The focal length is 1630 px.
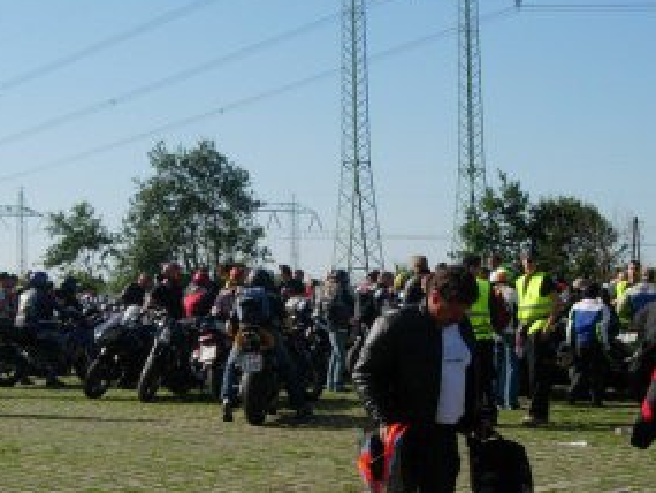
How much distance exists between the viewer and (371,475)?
7637 mm

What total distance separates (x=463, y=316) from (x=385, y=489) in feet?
3.03

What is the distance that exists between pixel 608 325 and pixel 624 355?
761 millimetres

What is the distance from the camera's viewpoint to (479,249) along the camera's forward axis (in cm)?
4676

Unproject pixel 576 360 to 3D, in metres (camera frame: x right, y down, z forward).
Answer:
(2.89, 1.33, 18.98)

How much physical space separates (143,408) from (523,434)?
5376mm

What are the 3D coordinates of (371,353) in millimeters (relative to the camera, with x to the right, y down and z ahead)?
(202, 495, 7544)

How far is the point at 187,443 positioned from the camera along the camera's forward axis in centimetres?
1504

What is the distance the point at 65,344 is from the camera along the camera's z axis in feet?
77.5

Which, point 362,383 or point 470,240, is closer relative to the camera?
point 362,383

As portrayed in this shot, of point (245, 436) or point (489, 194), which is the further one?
point (489, 194)

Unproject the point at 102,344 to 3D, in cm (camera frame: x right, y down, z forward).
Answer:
(-288, 125, 2087)

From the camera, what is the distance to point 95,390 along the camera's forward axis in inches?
824

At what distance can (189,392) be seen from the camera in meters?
21.6

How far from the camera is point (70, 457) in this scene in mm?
13847

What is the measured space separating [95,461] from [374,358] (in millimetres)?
6442

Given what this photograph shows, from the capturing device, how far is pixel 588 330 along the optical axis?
1858 cm

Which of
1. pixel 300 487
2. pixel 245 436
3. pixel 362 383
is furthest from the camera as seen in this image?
pixel 245 436

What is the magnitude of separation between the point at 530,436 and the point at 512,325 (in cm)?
297

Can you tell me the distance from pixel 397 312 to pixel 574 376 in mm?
12162

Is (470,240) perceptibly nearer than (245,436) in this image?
No

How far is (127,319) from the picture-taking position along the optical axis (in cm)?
2097

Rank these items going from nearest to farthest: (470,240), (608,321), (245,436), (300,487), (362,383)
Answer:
1. (362,383)
2. (300,487)
3. (245,436)
4. (608,321)
5. (470,240)
